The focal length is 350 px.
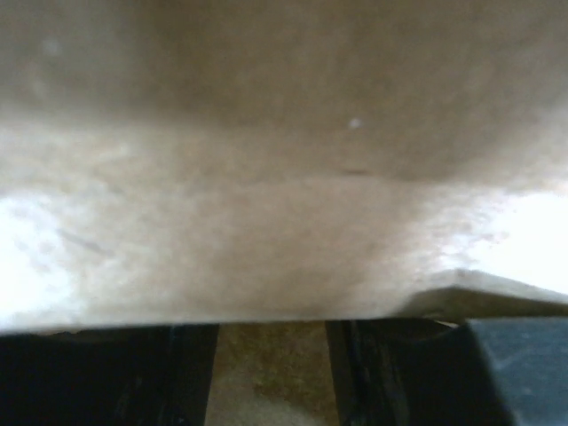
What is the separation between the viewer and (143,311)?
0.213ft

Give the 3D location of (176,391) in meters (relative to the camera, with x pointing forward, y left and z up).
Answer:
(0.084, 0.027, -0.043)

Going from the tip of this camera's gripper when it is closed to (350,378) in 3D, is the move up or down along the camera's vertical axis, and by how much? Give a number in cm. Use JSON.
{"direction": "down", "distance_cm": 2.0}

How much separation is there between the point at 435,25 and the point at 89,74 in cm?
4.6

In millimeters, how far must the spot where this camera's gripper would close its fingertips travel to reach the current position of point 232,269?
88

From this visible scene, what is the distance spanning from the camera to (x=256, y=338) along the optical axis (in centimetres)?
12.5

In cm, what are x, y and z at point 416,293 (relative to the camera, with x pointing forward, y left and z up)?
(6.8, -2.5, -1.5)

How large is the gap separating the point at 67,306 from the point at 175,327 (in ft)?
0.090

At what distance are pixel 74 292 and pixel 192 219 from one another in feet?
0.085

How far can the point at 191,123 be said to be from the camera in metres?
0.049

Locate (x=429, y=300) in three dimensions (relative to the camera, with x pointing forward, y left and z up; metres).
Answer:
(0.069, -0.028, -0.017)

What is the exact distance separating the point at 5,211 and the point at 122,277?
2.0 centimetres

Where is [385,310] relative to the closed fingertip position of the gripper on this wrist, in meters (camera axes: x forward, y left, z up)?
(-0.080, -0.026, 0.001)

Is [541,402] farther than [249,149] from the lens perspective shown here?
No

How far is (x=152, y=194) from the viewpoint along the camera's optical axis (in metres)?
0.053

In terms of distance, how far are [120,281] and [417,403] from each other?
0.052 m

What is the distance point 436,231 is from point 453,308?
0.020 meters

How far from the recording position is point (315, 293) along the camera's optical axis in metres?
0.066

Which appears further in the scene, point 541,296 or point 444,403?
point 541,296

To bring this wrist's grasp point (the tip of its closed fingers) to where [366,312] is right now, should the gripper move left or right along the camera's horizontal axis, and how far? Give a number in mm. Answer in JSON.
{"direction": "right", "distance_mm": 22}

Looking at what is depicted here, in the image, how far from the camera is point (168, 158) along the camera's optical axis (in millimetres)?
51

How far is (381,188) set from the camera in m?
0.056

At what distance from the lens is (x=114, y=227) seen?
0.056 meters

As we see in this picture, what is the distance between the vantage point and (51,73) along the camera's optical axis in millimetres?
45

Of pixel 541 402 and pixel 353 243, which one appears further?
pixel 353 243
